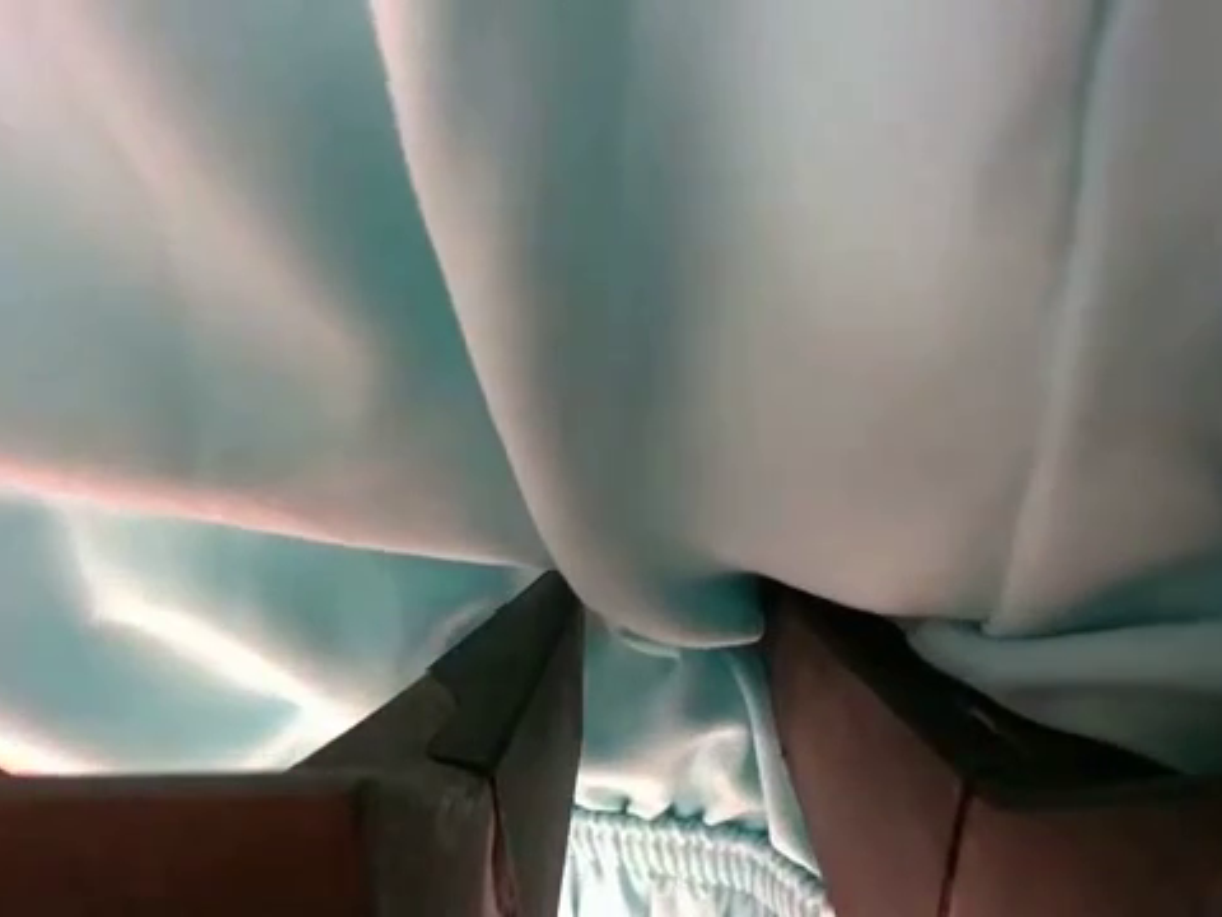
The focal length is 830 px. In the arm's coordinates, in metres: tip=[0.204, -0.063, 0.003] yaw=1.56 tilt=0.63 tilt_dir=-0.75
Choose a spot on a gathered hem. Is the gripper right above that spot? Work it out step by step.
Gathered hem: pixel (665, 862)
Going straight down, the gripper lands at: (671, 611)
Error right in the picture ≈ 0.009 m
Error up in the picture ≈ -0.029 m
Picture right, in the arm's axes = (cos(yaw), sin(yaw)) = (cos(1.56), sin(1.56)) = (0.011, 1.000)
Picture up, in the arm's axes = (-sin(yaw), cos(yaw)) = (-1.000, 0.011)
Move = error right × picture right + error up × picture up = 0.009 × (0.011, 1.000) + (-0.029) × (-1.000, 0.011) = (0.029, 0.009) m
Goal = tip + move = (0.204, -0.063) + (0.029, 0.009) = (0.233, -0.054) m
Length of the move = √(0.029² + 0.009²) = 0.030 m
Lined up (within 0.02 m)? 0.030 ≥ 0.02, so no
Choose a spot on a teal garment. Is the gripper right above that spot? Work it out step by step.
Teal garment: pixel (665, 612)
Going straight down, the gripper lands at: (671, 611)
Error right in the picture ≈ 0.001 m
Error up in the picture ≈ 0.008 m
Picture right, in the arm's axes = (cos(yaw), sin(yaw)) = (cos(1.56), sin(1.56)) = (0.011, 1.000)
Picture up, in the arm's axes = (-sin(yaw), cos(yaw)) = (-1.000, 0.011)
Move = error right × picture right + error up × picture up = 0.001 × (0.011, 1.000) + 0.008 × (-1.000, 0.011) = (-0.008, 0.001) m
Goal = tip + move = (0.204, -0.063) + (-0.008, 0.001) = (0.196, -0.062) m
Length of the move = √((-0.008)² + 0.001²) = 0.008 m
Lined up (within 0.02 m)? 0.008 < 0.02, so yes
